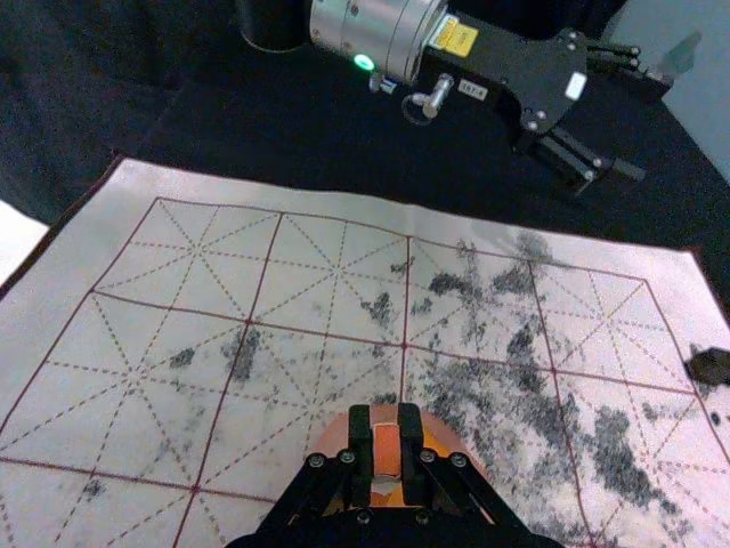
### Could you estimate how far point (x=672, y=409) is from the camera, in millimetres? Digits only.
280

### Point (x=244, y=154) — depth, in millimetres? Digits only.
393

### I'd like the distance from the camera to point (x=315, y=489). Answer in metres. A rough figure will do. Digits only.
0.13

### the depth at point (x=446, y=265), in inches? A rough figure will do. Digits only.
13

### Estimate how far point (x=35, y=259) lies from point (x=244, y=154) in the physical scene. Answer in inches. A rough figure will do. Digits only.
7

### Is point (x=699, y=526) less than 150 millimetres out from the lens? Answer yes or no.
no

